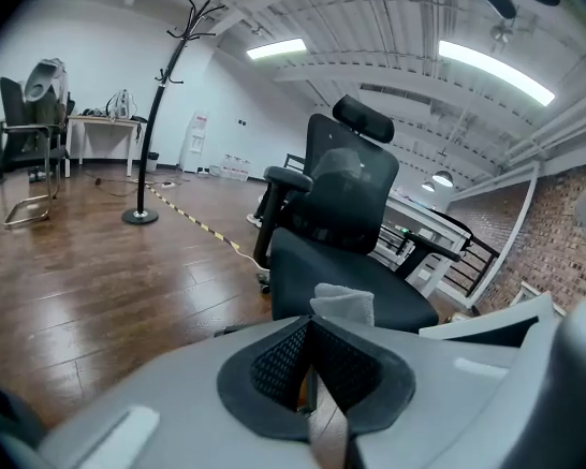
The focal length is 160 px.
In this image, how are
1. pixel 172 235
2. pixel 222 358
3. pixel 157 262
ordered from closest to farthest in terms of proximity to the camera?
pixel 222 358, pixel 157 262, pixel 172 235

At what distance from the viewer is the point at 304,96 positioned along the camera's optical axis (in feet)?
13.02

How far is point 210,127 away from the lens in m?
2.82

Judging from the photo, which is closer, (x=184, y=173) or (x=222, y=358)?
(x=222, y=358)

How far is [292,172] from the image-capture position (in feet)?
0.80

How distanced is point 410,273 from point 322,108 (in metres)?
5.49

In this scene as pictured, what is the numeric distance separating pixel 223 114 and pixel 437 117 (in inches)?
166.63

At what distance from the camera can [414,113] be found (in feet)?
7.06

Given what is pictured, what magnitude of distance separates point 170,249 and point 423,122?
4.29 metres

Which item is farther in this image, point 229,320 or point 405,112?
point 405,112

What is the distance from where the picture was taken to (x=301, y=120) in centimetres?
437.4

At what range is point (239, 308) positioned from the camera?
0.72 meters

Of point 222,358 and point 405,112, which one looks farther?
point 405,112

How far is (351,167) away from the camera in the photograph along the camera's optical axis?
2.267ft

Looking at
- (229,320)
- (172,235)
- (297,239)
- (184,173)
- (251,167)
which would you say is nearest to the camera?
(297,239)

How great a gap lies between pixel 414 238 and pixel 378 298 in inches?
13.83

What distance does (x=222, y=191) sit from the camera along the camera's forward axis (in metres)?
2.47

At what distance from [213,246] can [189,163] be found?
271.3 cm

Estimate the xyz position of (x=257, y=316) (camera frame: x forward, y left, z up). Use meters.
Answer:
(0.719, 0.176, -0.388)

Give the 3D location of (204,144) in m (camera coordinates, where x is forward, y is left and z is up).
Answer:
(2.913, 1.841, 1.852)

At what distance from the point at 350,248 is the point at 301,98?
16.898 ft

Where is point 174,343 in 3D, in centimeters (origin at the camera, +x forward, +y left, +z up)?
(45.5, 44.1, -39.4)

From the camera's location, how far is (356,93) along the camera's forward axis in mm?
2903
